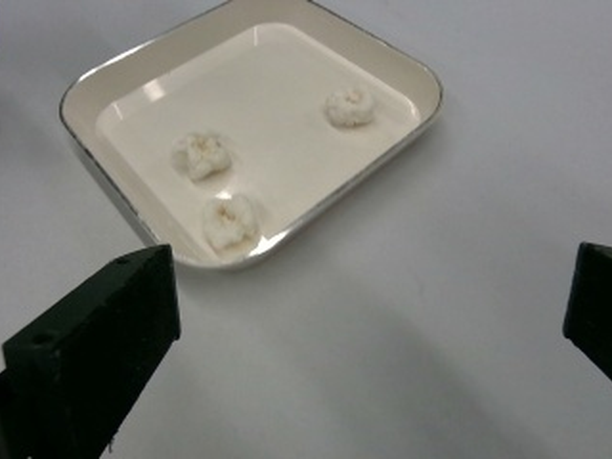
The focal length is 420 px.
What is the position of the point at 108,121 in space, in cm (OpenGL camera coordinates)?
(-10.5, 5.8, -22.8)

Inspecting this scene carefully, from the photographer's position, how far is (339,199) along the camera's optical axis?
0.185m

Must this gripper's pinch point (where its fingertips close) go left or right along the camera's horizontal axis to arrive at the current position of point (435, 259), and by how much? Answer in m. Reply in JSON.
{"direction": "right", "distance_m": 0.037}

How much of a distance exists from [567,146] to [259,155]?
5.87 inches

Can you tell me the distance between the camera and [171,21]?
0.912 ft

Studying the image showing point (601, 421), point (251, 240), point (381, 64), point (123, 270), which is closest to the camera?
point (123, 270)

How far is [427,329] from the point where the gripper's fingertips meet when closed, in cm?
5.8

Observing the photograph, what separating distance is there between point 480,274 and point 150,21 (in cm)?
26.0

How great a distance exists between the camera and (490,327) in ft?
0.491

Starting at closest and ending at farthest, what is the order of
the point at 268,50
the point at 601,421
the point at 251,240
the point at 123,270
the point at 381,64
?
the point at 123,270 < the point at 601,421 < the point at 251,240 < the point at 381,64 < the point at 268,50

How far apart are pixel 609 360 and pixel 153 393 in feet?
0.452

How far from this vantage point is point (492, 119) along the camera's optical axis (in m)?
0.206

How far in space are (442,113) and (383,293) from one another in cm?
10.7

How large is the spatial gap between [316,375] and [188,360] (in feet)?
0.156

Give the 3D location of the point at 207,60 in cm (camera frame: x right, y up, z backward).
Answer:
(-5.8, 10.0, -24.9)

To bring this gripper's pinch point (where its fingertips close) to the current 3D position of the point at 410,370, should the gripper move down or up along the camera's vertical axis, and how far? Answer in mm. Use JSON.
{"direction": "down", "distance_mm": 43}

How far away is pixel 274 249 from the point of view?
165 mm

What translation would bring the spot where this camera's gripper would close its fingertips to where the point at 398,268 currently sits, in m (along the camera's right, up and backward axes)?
(0.022, -0.009, -0.055)

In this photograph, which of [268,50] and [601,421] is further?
[268,50]

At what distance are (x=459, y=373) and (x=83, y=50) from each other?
0.282 meters

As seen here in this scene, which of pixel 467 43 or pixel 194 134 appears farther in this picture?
pixel 467 43

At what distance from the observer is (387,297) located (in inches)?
6.32

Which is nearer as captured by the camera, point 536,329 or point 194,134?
point 536,329

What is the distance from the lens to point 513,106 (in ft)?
0.686

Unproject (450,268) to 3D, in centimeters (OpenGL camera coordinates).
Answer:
(5.8, -1.6, -16.4)

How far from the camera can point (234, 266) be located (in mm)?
157

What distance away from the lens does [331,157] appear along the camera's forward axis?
0.648ft
